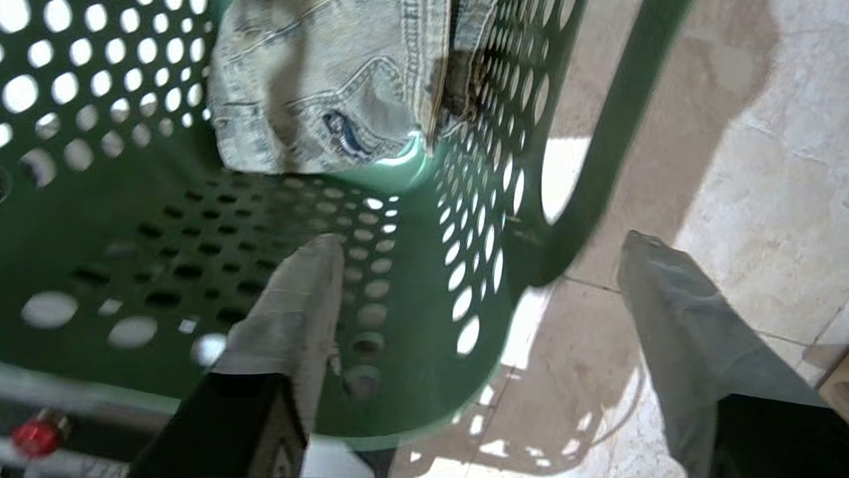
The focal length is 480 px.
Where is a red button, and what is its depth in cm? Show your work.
Position in the image: (35, 436)
Endpoints: (26, 422), (48, 454)
Apparent size = sqrt((48 - 26)**2 + (454 - 422)**2) = 39 px
Actual size ~ 2.4 cm
Distance = focal length * actual size / apparent size = 480 * 2.4 / 39 = 29.5 cm
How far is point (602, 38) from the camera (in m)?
0.444
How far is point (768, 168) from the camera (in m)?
0.490
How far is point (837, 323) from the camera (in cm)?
56.6
